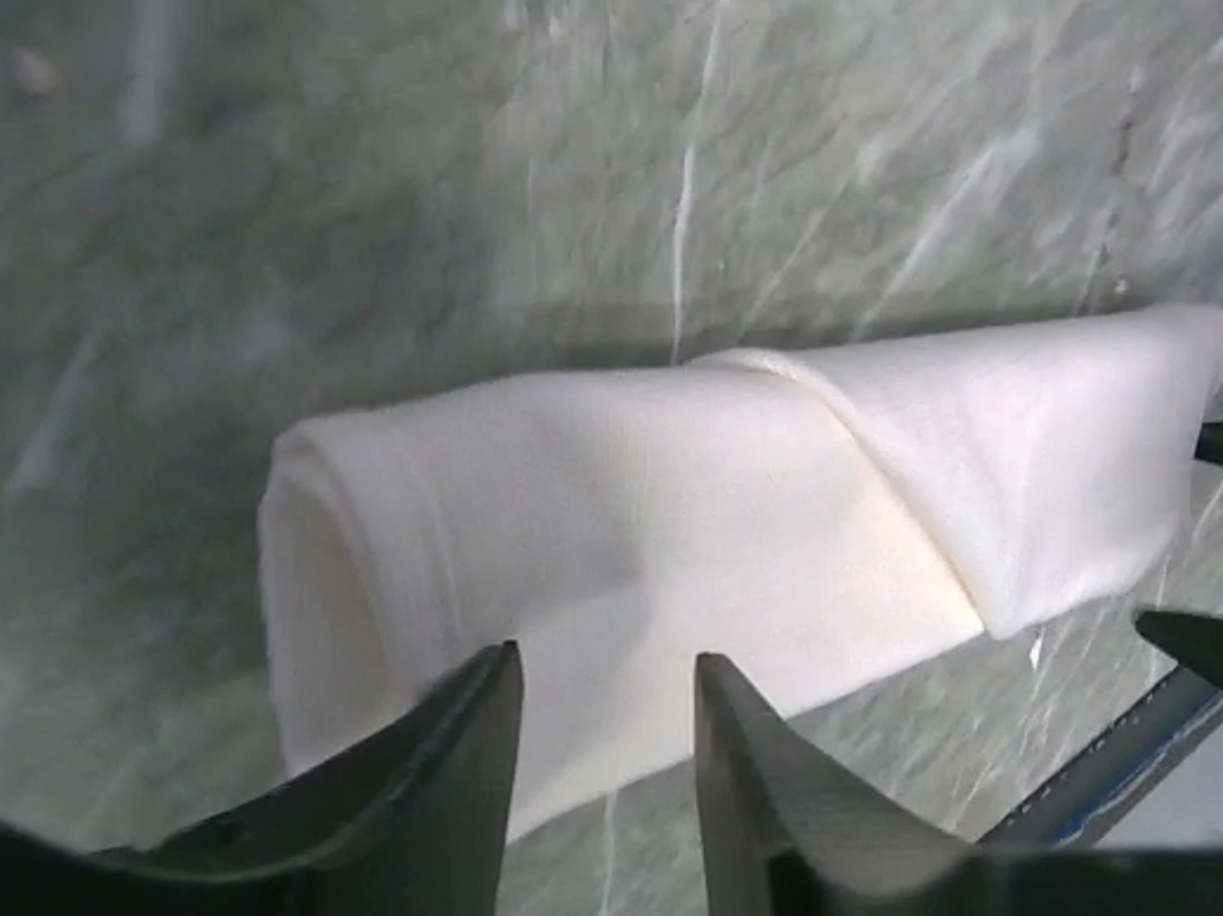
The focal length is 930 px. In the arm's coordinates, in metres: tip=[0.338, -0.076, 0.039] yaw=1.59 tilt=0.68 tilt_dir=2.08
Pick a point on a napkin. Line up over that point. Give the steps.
Napkin: at (669, 511)
Where the gripper would land: (571, 637)
Offset right in the picture ≈ 0.021 m
Offset up in the picture ≈ 0.018 m
Picture right, in the arm's axes = (cos(yaw), sin(yaw)) = (cos(1.59), sin(1.59)) = (-0.019, 1.000)
Picture up, in the arm's axes = (-sin(yaw), cos(yaw)) = (-1.000, -0.019)
Move = offset right × picture right + offset up × picture up = 0.021 × (-0.019, 1.000) + 0.018 × (-1.000, -0.019) = (-0.018, 0.021) m
Target = tip + move = (0.338, -0.076) + (-0.018, 0.021) = (0.320, -0.055) m
Length of the move = √((-0.018)² + 0.021²) = 0.028 m
Lined up already (within 0.02 m)? 0.028 ≥ 0.02, so no
